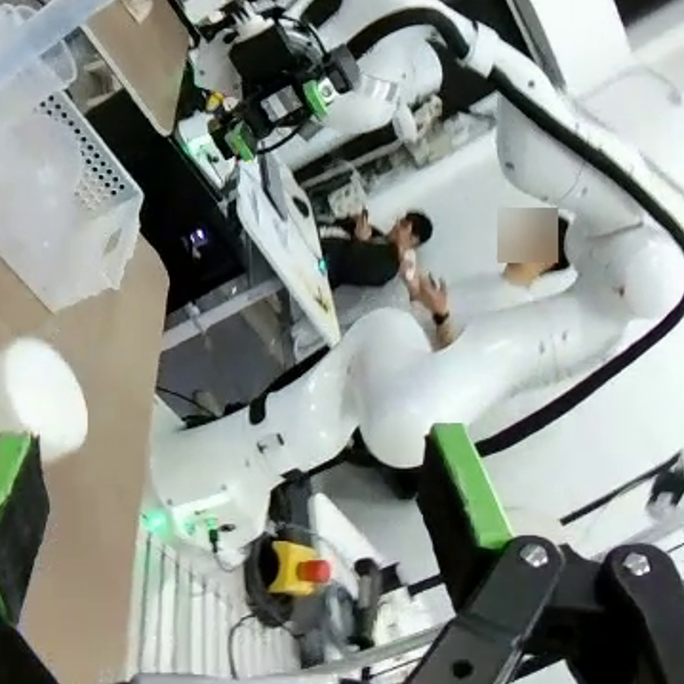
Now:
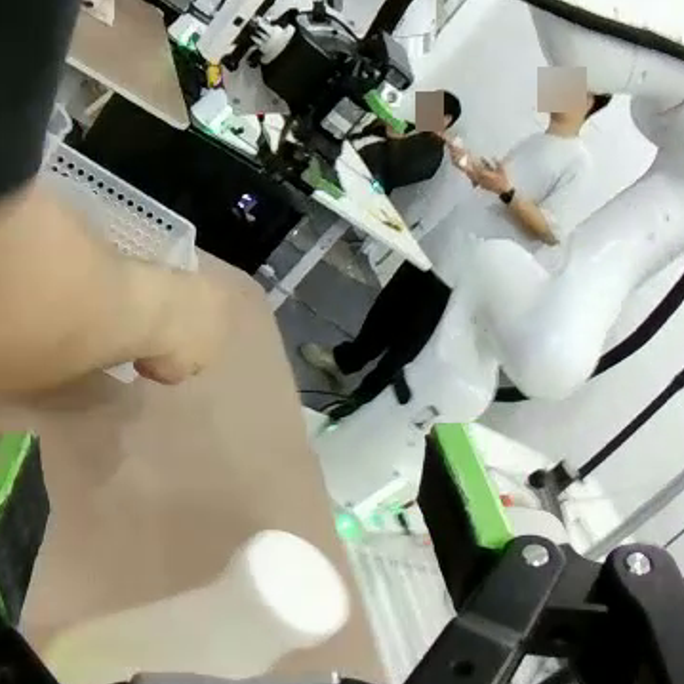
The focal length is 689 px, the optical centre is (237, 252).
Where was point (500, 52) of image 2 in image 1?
[488, 197]
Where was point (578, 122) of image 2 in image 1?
[532, 275]
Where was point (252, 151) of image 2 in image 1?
[218, 183]
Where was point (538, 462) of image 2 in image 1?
[368, 552]
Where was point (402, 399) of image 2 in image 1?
[255, 419]
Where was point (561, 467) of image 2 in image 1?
[393, 569]
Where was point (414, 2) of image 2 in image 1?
[388, 40]
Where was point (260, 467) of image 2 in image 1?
[91, 402]
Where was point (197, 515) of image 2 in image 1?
hidden
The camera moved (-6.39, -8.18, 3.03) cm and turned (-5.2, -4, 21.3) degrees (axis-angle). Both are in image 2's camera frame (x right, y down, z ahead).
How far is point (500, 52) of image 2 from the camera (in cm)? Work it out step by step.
Match in image 1: (488, 197)
Lens distortion: too large to triangulate
Depth ≈ 410.9 cm
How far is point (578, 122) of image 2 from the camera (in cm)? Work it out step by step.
Match in image 1: (532, 275)
Lens distortion: too large to triangulate
Depth ≈ 227.8 cm
